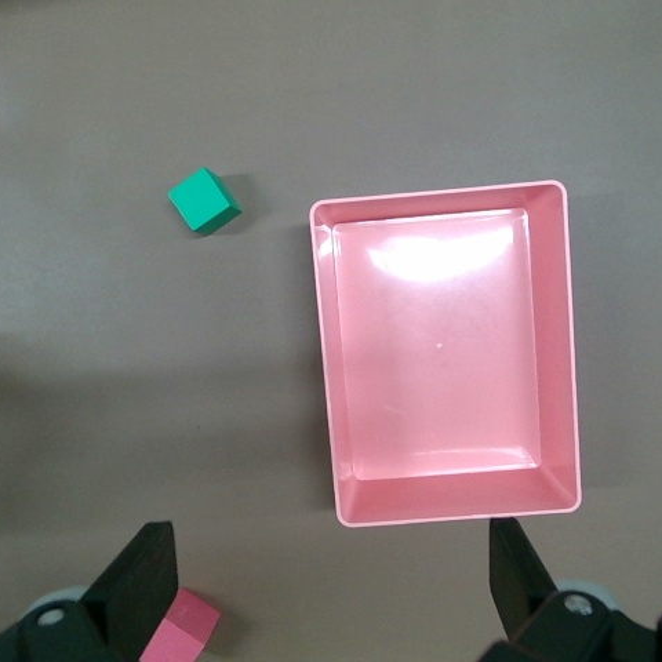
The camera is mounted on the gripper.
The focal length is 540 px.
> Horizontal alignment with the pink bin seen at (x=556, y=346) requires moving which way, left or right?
right
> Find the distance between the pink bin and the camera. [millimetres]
544
